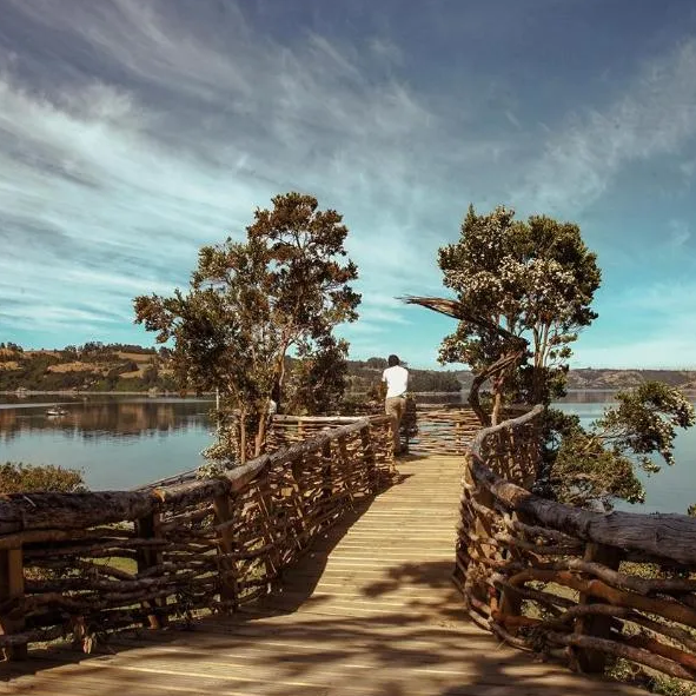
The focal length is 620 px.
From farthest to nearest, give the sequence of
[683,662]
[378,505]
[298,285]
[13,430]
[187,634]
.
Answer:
[13,430] → [298,285] → [378,505] → [187,634] → [683,662]

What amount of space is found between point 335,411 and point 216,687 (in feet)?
44.5

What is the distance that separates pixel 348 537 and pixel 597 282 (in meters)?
12.6

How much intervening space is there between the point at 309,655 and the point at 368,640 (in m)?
0.61

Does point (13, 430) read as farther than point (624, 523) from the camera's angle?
Yes

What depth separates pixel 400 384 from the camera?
10.0 m

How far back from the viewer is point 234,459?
16.2m

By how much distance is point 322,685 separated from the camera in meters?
2.24

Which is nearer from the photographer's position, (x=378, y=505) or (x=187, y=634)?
(x=187, y=634)

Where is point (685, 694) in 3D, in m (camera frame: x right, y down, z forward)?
(2.73, 2.80, 4.98)

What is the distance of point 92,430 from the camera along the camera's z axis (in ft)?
215

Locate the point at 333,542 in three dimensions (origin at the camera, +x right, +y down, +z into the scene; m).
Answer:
(-0.14, 1.87, 5.93)

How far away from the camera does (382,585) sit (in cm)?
479

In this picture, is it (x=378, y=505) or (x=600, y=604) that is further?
(x=378, y=505)

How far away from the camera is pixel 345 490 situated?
7.09 meters

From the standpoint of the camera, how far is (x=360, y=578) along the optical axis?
4.97 metres

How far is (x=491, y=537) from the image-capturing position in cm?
364

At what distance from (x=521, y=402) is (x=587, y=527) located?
13.7 meters

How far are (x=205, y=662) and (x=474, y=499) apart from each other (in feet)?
7.05

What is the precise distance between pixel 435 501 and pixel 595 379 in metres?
60.6

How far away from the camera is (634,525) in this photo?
2283 millimetres

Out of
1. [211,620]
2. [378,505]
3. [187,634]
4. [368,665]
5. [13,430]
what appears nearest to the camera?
[368,665]

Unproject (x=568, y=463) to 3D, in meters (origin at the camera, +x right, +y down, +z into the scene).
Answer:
(5.15, 2.70, 14.42)
